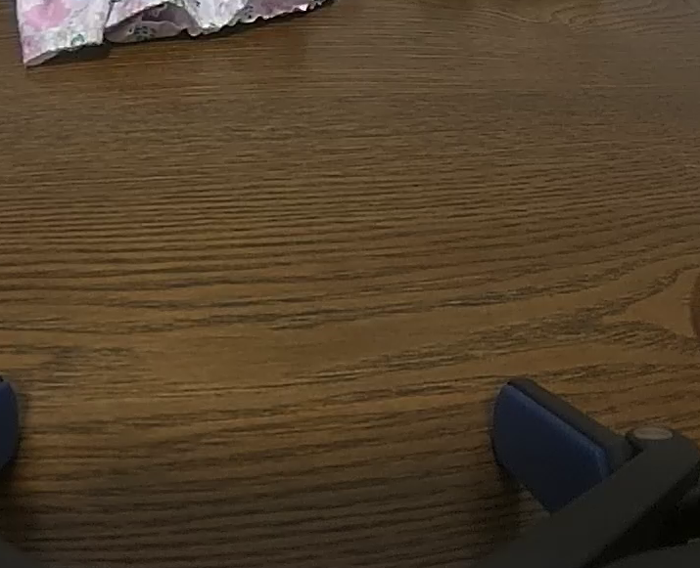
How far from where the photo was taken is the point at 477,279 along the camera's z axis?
0.201m

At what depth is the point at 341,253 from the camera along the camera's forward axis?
204 mm

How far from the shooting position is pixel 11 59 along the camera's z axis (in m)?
0.274

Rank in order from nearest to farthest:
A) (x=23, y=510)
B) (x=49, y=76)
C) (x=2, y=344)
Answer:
(x=23, y=510), (x=2, y=344), (x=49, y=76)

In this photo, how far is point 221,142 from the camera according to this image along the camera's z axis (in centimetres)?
23.8

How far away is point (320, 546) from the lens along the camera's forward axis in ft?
0.460

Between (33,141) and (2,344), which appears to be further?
(33,141)

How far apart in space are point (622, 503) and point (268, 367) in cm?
10.7

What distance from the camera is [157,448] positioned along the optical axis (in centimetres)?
15.3

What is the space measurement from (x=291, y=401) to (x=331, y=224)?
65 mm

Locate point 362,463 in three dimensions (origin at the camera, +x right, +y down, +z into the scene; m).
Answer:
(0.003, 0.039, 0.155)

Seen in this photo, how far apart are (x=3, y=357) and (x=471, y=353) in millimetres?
116

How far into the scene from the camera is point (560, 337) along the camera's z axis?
0.614 ft

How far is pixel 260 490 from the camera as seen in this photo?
0.148 metres

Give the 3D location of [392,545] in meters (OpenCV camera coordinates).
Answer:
(0.009, 0.053, 0.142)

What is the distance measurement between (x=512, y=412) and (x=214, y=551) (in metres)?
0.065

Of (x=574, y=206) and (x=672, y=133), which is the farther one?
(x=672, y=133)
